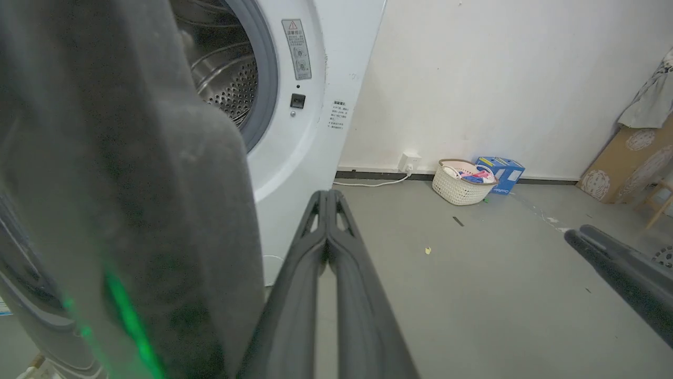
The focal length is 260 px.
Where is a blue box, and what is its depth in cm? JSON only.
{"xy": [506, 167], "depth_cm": 141.8}
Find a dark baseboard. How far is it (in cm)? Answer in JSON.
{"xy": [386, 178], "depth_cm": 130.2}
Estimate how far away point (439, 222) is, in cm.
111.0
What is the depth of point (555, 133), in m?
1.507
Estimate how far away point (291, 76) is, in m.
0.380
